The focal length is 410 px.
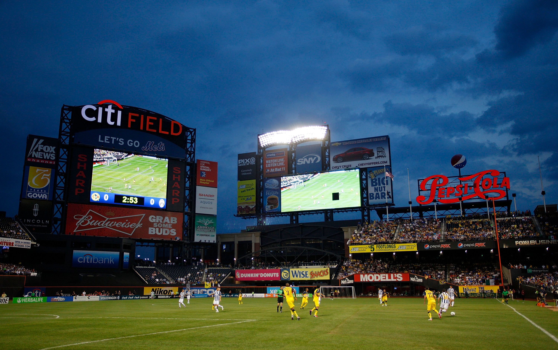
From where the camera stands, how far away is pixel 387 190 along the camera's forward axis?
74000mm

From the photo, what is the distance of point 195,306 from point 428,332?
26.4 m

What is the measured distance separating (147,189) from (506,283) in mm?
56801

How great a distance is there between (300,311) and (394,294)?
115ft

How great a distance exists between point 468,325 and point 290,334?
29.9 feet

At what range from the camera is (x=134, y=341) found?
49.1 ft

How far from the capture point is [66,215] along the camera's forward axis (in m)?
65.7

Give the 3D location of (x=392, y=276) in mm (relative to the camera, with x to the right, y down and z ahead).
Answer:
(15879, 14241, 58000)

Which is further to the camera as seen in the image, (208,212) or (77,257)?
(208,212)

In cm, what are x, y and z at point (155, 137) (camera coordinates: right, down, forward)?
(-2241, -674, 7531)

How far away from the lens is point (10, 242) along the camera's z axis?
173ft

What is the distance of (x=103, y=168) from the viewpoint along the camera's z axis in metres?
69.2

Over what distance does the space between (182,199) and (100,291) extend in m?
22.9

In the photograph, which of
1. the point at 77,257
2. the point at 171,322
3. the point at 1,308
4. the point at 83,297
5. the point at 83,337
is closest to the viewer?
the point at 83,337

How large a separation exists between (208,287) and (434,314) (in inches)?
1904

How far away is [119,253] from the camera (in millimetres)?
67375

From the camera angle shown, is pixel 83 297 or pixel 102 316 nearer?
pixel 102 316

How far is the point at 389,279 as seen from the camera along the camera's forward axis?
58125 millimetres

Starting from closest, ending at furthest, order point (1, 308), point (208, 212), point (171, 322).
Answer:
point (171, 322) < point (1, 308) < point (208, 212)

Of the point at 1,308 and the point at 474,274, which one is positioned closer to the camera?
the point at 1,308

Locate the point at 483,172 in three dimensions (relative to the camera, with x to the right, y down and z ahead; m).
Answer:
(32.66, -0.43, 66.19)

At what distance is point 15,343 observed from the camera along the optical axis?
14.4 metres

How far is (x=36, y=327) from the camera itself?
19500 mm
